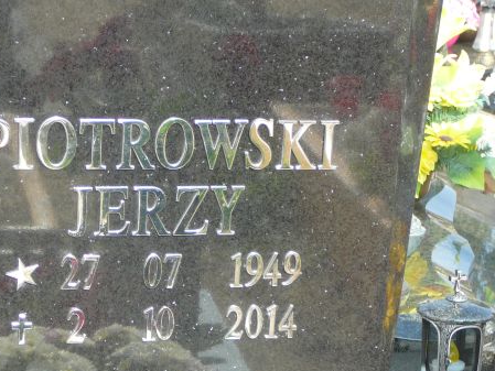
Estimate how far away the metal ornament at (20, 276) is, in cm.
200.0
